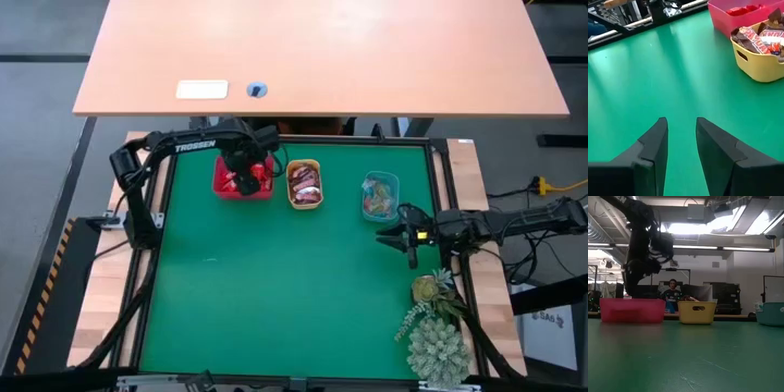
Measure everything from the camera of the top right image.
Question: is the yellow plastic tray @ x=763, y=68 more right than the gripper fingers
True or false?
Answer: true

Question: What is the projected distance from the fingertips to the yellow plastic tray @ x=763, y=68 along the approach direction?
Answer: about 166 millimeters

